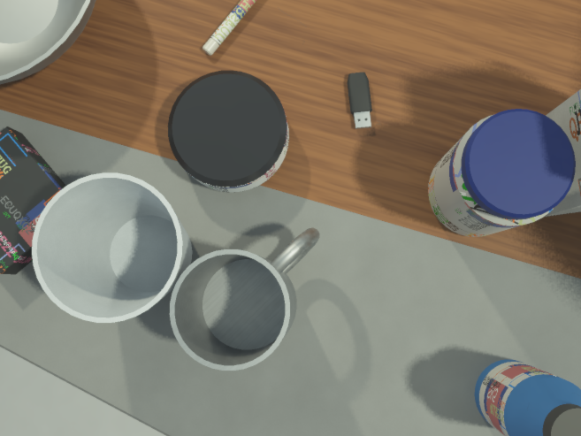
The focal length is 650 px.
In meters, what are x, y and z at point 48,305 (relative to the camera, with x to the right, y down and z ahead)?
(-0.179, 0.065, 0.492)

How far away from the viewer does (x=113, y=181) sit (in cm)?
40.9

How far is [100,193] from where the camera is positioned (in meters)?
0.425

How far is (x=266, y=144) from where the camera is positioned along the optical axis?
0.460 metres

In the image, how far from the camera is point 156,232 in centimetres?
49.0

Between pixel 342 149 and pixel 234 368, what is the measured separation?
0.190 metres

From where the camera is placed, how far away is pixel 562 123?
41.5 centimetres

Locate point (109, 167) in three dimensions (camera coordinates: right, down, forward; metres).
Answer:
(-0.137, -0.038, 0.500)

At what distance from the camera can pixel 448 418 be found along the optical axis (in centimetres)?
46.9

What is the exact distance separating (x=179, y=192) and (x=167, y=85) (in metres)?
0.083

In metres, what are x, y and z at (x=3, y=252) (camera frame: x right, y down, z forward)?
(-0.202, 0.024, 0.473)

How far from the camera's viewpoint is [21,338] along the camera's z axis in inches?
19.33

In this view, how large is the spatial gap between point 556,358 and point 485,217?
16.0cm

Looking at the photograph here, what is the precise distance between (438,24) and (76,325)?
0.356m

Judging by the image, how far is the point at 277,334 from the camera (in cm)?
47.8

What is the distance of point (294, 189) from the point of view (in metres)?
0.491
